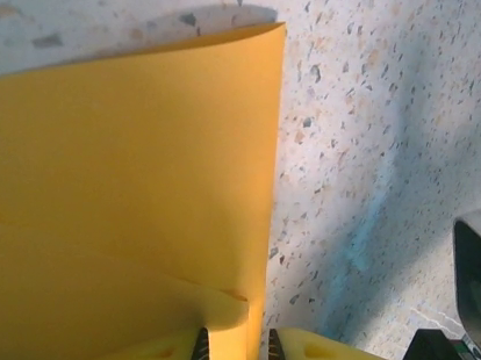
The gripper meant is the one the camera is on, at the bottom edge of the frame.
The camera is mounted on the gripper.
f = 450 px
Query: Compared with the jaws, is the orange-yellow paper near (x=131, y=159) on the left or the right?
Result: left
